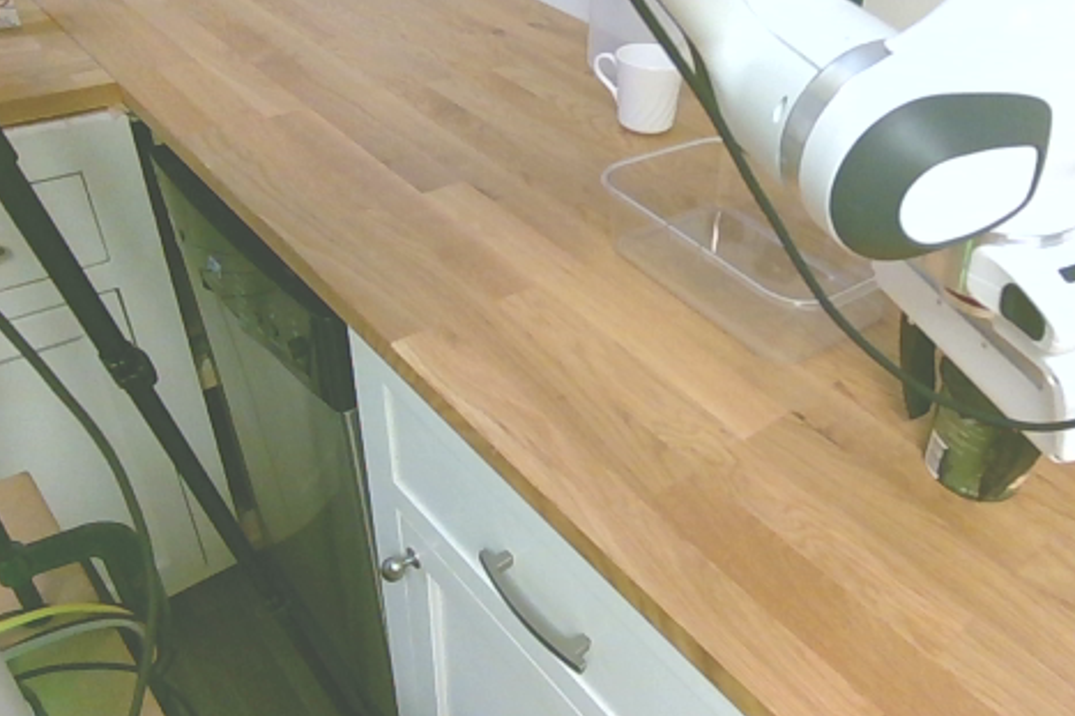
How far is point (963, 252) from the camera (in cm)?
48.0
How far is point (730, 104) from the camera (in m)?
0.470
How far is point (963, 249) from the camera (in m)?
0.479
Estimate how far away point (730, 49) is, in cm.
45.9
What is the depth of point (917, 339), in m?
0.615
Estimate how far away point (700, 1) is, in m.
0.433
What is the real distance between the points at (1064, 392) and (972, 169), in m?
0.144
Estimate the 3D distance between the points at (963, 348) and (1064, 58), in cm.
20.2
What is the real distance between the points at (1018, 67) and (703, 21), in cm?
14.9
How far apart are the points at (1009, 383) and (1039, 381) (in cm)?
2.4
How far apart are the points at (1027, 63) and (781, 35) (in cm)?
11.6
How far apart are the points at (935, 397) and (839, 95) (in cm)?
32.0
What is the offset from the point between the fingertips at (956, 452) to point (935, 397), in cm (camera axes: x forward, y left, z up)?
2.0, 0.8, 3.8
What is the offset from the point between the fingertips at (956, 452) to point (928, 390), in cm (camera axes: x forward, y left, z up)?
1.2, 1.6, 4.3
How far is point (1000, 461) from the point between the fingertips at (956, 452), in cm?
7.0
